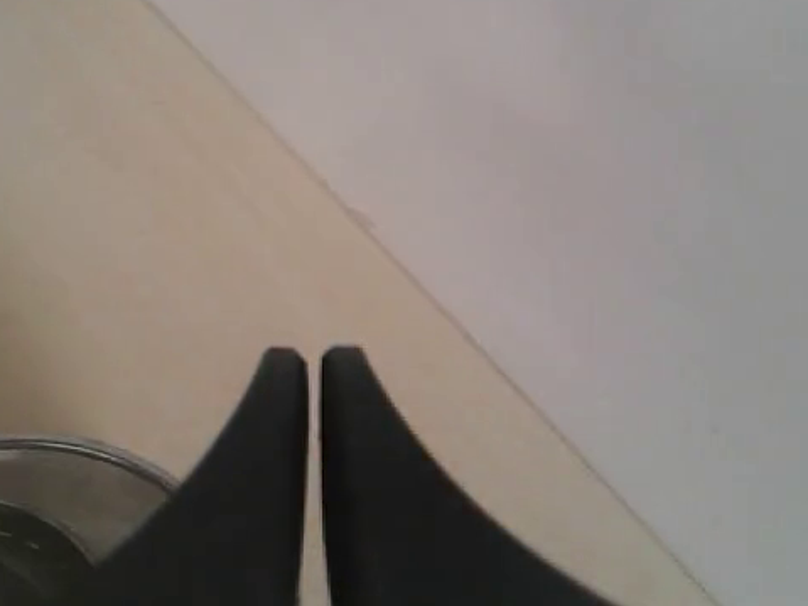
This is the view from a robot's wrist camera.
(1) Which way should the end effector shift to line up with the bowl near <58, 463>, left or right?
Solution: left
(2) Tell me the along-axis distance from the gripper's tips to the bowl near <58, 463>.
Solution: 193 mm
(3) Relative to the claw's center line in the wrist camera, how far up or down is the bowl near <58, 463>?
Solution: down 165 mm
